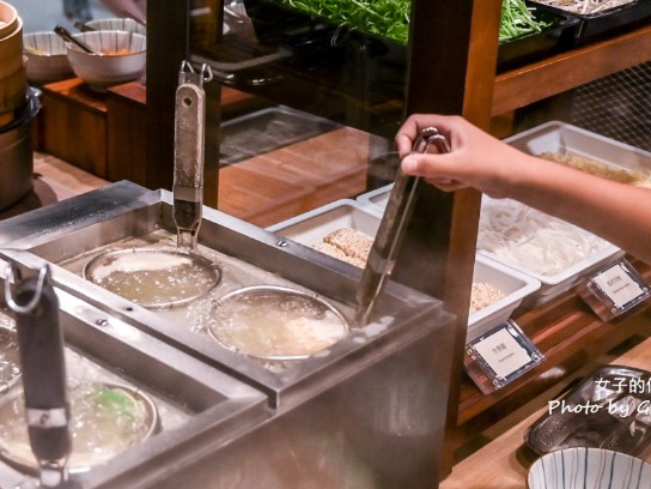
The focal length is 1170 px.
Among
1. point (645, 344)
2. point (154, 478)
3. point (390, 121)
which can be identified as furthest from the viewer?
point (645, 344)

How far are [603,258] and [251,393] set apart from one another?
1127 mm

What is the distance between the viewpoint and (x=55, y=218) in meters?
1.69

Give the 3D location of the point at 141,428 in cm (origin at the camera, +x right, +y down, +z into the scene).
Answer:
(-20, 20, 128)

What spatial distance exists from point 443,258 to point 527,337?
0.41m

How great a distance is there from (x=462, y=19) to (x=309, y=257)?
1.26 ft

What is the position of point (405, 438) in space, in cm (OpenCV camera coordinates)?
(10, 25, 157)

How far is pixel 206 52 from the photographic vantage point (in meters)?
1.91

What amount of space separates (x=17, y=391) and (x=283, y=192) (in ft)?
3.28

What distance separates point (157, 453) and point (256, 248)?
1.76 ft

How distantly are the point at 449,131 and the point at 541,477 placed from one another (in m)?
0.64

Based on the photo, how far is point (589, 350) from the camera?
2.21 meters

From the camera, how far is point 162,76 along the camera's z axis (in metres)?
1.95

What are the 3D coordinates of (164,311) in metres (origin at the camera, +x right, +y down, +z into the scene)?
(-0.21, 0.09, 1.53)

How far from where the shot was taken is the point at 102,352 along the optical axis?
1419 mm

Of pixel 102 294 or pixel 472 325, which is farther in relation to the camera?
pixel 472 325

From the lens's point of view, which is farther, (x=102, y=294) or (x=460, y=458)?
(x=460, y=458)

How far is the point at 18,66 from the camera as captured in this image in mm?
2014

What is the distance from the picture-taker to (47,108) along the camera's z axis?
7.89 ft

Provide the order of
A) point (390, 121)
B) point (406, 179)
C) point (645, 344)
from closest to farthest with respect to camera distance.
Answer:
1. point (406, 179)
2. point (390, 121)
3. point (645, 344)

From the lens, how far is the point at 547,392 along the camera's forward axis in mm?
2192

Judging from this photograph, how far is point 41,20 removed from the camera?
19.8ft

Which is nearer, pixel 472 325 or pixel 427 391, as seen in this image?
pixel 427 391
